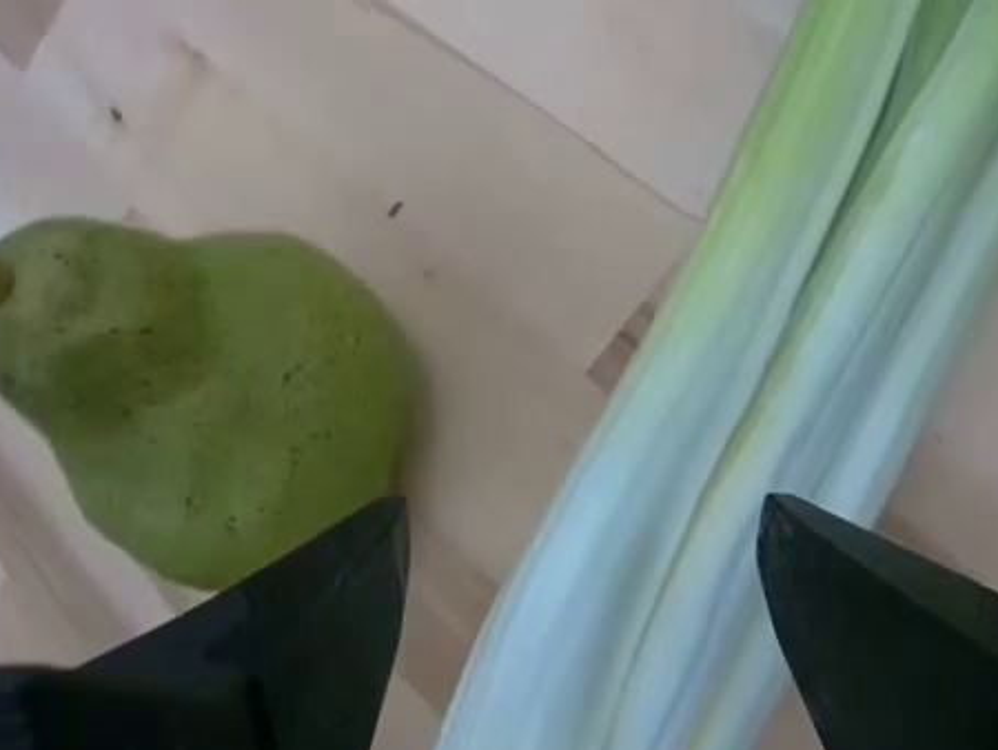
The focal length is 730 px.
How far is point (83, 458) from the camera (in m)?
0.13
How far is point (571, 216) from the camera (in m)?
0.17
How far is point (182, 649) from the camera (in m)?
0.06
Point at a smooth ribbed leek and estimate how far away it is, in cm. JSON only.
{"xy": [934, 103], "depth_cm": 11.7}
